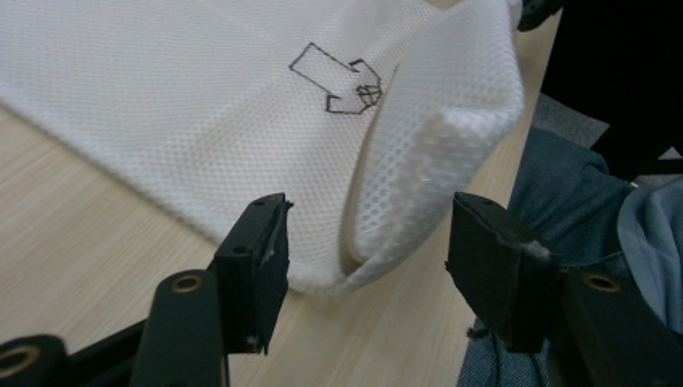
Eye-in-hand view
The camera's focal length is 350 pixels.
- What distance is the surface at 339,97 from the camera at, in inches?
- 9.8 in
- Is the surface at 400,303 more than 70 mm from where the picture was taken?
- yes
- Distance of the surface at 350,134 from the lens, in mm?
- 232 mm
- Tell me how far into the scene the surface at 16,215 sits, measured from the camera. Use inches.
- 6.1 in
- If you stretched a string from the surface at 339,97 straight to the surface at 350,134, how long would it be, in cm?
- 3.4 cm
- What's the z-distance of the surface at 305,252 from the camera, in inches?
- 7.0 in
